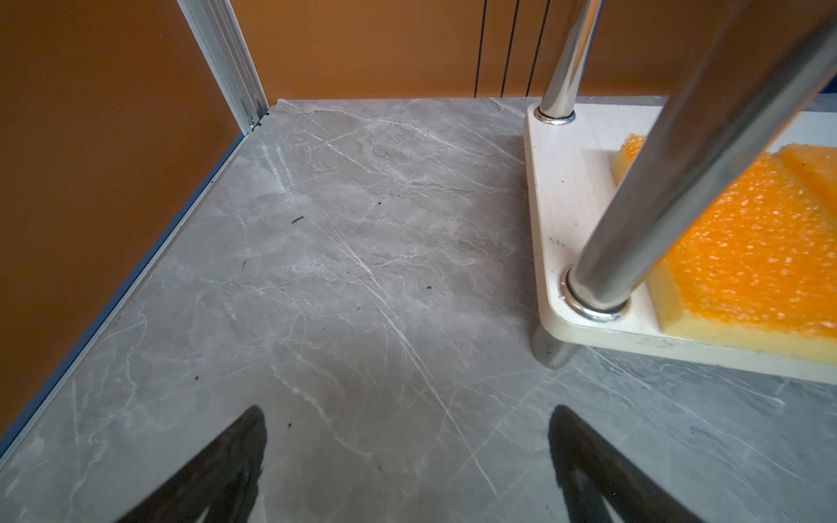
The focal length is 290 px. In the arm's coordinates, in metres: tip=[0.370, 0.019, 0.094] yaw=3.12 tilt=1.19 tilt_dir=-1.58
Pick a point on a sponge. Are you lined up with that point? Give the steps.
Sponge: at (742, 286)
Where the gripper would land if it went straight down: (412, 468)
Error right in the image: about 0.131 m
Error up in the image: about 0.042 m
Image right, in the arm's axes = (cos(yaw), sin(yaw)) = (cos(3.12), sin(3.12)) = (-1.000, 0.022)
Image up, in the arm's axes = (-sin(yaw), cos(yaw)) = (-0.022, -1.000)
Move = error right * image right + error up * image up = 0.131 * (-1.000, 0.022) + 0.042 * (-0.022, -1.000) = (-0.132, -0.039) m
Target = tip + move = (0.370, 0.019) + (-0.132, -0.039) = (0.238, -0.020) m
Length of the move = sqrt((-0.132)^2 + (-0.039)^2) = 0.138 m
Lined up (within 0.02 m)? 0.138 >= 0.02, so no
